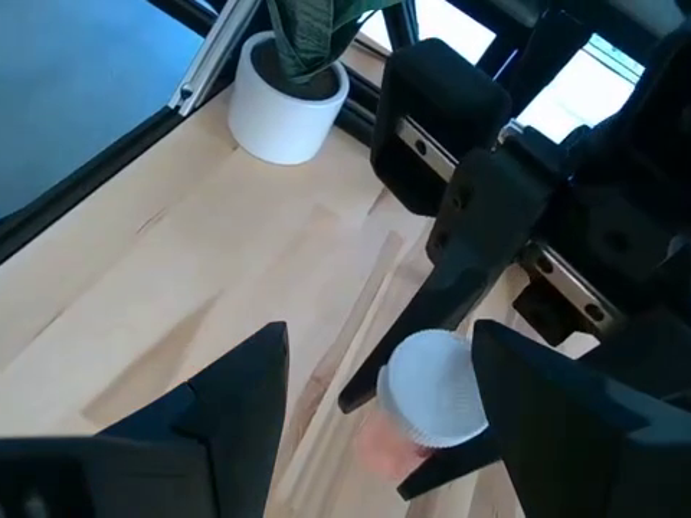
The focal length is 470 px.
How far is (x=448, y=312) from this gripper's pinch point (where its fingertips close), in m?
0.023

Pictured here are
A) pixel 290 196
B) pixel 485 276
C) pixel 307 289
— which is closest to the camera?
pixel 485 276

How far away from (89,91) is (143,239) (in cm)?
132.7

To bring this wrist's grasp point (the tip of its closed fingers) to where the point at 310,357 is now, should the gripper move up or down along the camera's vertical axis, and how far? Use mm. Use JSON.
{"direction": "down", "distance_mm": 55}

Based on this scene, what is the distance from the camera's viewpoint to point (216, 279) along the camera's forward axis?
0.351m

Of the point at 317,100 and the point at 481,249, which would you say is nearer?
the point at 481,249

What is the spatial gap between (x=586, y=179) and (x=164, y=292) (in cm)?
28.3

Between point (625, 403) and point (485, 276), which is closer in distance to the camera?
point (625, 403)

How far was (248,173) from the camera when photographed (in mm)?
416

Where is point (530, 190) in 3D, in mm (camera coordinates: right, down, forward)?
(52, -19, 131)

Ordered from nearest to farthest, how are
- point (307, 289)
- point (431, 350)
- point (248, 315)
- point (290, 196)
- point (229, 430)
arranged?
point (229, 430) < point (431, 350) < point (248, 315) < point (307, 289) < point (290, 196)

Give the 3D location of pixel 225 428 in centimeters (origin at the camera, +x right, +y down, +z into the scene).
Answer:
(-1.6, 2.3, 6.3)

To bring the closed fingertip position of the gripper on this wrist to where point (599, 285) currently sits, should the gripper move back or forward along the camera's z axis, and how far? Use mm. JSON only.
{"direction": "forward", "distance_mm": 23}

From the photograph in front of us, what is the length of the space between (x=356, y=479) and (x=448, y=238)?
0.232 m

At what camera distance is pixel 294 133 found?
40.6cm

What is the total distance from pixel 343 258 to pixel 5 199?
1.117m

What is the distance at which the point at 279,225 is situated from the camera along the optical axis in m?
0.400

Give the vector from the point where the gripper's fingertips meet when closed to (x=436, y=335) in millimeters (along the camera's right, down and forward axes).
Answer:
(11, -1, 0)

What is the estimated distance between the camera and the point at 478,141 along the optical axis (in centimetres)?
14.7

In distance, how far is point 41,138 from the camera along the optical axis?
4.127 feet

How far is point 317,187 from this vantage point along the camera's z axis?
1.441ft

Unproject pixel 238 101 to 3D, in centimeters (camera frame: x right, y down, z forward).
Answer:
(-9.4, -13.8, 40.7)

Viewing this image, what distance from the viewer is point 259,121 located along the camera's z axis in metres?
0.400

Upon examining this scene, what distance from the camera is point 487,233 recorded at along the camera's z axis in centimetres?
13.5

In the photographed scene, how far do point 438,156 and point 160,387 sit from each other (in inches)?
9.32

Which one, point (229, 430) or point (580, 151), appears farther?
point (580, 151)

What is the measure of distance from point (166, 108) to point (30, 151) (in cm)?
106.4
